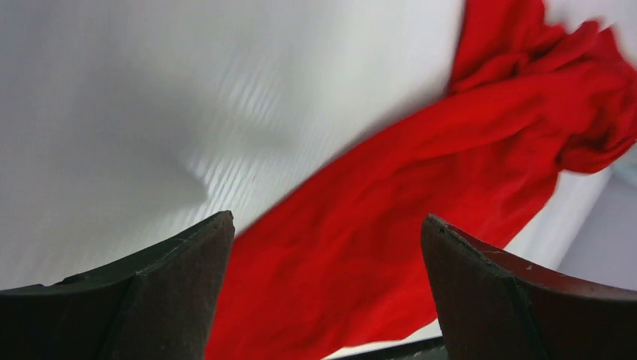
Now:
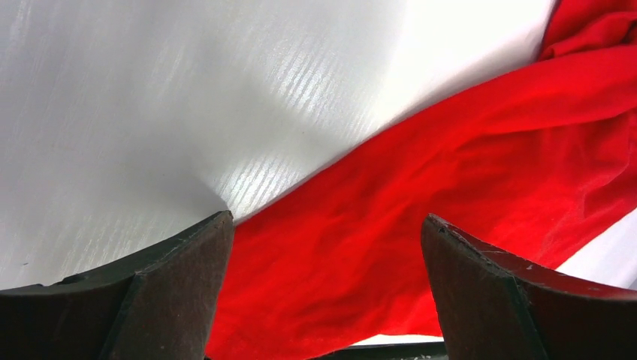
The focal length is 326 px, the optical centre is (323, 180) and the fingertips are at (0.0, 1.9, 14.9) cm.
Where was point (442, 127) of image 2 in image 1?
[374, 159]
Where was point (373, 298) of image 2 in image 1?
[332, 317]
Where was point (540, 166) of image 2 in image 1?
[461, 182]
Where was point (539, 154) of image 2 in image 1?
[459, 173]
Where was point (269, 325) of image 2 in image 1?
[238, 356]
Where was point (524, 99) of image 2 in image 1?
[440, 130]
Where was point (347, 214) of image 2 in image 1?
[300, 243]
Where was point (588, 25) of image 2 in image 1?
[482, 66]
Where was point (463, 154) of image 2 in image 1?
[397, 179]
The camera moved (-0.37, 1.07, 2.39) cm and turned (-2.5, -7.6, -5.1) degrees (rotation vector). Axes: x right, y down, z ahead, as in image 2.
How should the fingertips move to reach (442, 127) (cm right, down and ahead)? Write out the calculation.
Match in image 1: (374, 159)
Lens distortion: small
Without the rotation = (374, 159) rotated by (2.5, 7.6, 5.1) degrees = (422, 151)
Disparity in y = 151 - 127 = 24 px
Pixels from centre = 151 - 180 = -29 px
Depth = (focal length * move down - pixels from centre * move ahead) / disparity = (326 * 1.07 - (-29) * 2.39) / 24 = (348.82 - (-69.31)) / 24 = 418.13 / 24 = 17.4 cm
Right of the camera = (x - centre x) * depth / focal length = (442 - 323) * 17.4 / 326 = 6.4 cm
Down from the camera = (y - centre y) * depth / focal length = (127 - 180) * 17.4 / 326 = -2.8 cm
From the fingertips = (right, down, depth) - fingertips = (6.4, -2.8, 17.4) - (0.0, 1.9, 14.9) = (6.4, -4.7, 2.5) cm
Between the fingers? no
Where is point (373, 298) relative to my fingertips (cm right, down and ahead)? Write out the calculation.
Match in image 1: (332, 317)
Lens distortion: small
Without the rotation = (332, 317) rotated by (2.5, 7.6, 5.1) degrees = (364, 304)
Disparity in x = 364 - 373 = -9 px, too small to triangulate
Estimated depth ~ 21.8 cm
Right of the camera = (x - centre x) * depth / focal length = (373 - 323) * 21.8 / 326 = 3.3 cm
Down from the camera = (y - centre y) * depth / focal length = (298 - 180) * 21.8 / 326 = 7.9 cm
From the fingertips = (right, down, depth) - fingertips = (3.3, 7.9, 21.8) - (0.0, 1.9, 14.9) = (3.3, 6.0, 6.9) cm
Between the fingers? no
